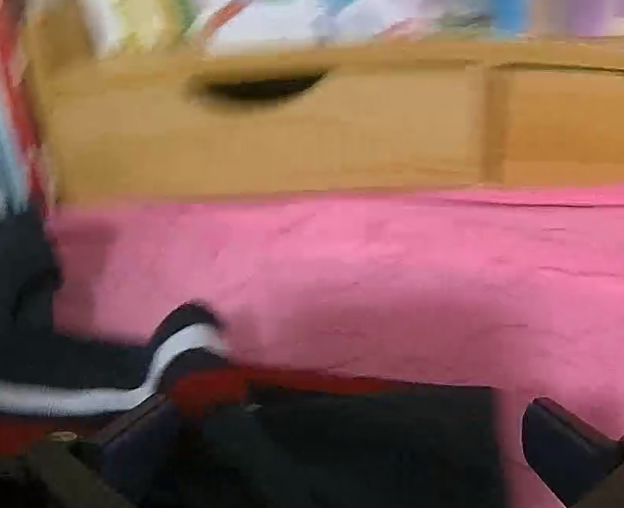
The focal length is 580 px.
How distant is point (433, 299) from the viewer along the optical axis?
0.226 metres

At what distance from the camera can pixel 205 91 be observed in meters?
0.283

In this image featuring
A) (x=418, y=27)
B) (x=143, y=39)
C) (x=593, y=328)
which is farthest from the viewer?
(x=143, y=39)

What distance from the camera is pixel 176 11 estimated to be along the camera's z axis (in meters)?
0.324

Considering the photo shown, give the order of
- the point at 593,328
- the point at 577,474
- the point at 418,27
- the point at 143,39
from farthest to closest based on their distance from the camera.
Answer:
the point at 143,39
the point at 418,27
the point at 593,328
the point at 577,474

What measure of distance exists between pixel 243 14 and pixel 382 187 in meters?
0.112

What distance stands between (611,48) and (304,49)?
156mm

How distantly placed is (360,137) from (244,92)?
62mm

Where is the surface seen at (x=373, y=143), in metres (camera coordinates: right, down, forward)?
(0.030, -0.055, 0.288)

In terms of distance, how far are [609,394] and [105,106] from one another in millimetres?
265

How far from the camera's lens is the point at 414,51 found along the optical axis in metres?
0.267

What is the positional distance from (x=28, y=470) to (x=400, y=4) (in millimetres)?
251

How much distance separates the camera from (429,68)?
0.886 ft

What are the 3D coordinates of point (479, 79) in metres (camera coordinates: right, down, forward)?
(0.080, -0.086, 0.270)

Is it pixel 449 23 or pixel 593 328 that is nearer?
pixel 593 328

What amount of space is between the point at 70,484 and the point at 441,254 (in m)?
0.198

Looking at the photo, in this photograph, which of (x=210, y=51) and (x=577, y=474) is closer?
(x=577, y=474)

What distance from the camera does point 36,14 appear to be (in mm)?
288

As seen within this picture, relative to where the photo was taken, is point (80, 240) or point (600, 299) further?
point (80, 240)

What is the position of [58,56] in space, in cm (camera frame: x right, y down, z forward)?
(-14.5, -11.2, 30.0)

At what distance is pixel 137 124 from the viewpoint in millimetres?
289

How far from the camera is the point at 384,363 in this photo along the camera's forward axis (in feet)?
0.665

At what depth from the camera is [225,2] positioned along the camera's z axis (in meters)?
0.269
